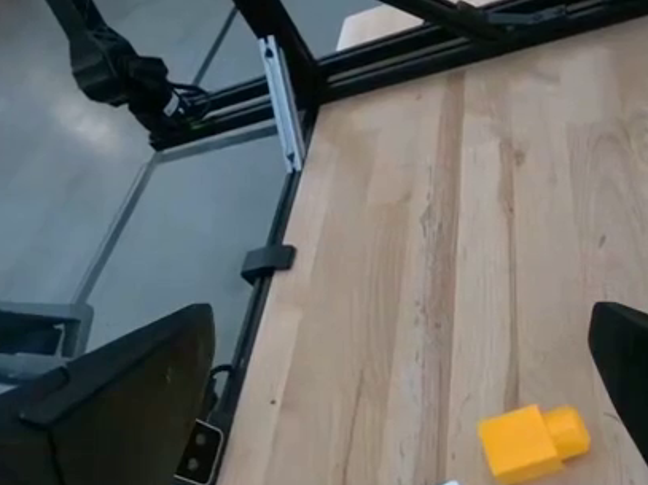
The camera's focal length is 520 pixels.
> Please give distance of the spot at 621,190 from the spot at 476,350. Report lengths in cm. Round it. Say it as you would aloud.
seventeen centimetres
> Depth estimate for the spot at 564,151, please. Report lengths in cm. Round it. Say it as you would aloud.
forty-three centimetres
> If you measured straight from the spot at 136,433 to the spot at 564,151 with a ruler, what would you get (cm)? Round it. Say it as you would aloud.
forty-three centimetres
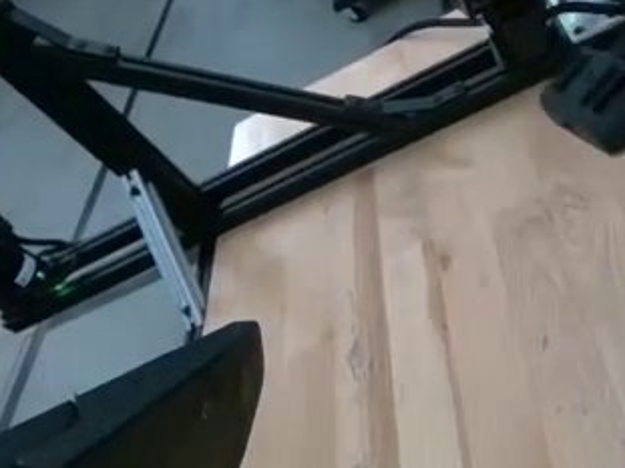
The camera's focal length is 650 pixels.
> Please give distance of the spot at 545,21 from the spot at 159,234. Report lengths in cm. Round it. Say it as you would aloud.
thirty-nine centimetres
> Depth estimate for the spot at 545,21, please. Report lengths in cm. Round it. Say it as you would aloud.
fifty-two centimetres
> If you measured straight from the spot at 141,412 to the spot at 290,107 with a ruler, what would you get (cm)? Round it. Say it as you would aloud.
fifty-two centimetres
